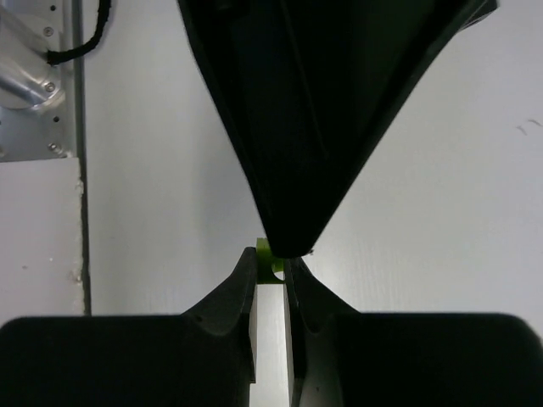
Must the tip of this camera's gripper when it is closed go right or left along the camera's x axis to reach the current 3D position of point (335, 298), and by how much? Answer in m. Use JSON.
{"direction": "right", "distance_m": 0.018}

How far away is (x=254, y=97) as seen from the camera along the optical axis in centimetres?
8.6

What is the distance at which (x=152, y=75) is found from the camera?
1.156ft

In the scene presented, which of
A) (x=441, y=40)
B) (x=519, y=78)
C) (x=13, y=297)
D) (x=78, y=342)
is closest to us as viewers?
(x=78, y=342)

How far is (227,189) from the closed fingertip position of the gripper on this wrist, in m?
0.21

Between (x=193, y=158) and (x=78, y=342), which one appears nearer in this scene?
(x=78, y=342)

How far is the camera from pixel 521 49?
0.36 metres

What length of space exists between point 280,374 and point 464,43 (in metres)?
0.40

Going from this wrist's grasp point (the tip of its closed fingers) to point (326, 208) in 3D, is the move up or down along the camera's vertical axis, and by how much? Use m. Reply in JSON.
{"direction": "up", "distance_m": 0.021}

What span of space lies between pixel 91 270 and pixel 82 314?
0.145 ft

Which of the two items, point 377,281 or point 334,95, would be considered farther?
point 377,281

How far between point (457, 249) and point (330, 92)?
0.32 m

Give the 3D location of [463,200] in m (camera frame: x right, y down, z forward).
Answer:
(0.195, -0.008, 0.347)

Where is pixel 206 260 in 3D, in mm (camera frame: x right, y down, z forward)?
(-73, 54, 341)

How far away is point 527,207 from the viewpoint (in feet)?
1.14

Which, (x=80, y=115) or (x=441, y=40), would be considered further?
(x=80, y=115)

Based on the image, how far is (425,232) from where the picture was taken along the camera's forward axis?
13.59 inches

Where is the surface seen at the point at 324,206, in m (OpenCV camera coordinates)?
(0.014, 0.000, 0.098)

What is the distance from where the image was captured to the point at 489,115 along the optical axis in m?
0.35

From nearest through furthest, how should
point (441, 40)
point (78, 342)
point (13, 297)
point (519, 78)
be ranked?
point (78, 342) < point (441, 40) < point (13, 297) < point (519, 78)

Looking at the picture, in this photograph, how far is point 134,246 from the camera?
34.1 cm

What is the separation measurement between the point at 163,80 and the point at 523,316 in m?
0.45

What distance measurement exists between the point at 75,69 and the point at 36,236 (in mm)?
178

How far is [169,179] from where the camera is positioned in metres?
0.35

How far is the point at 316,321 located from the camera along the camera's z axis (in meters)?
0.07

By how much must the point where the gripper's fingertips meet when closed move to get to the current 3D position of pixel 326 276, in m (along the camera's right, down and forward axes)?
(0.052, 0.049, 0.193)
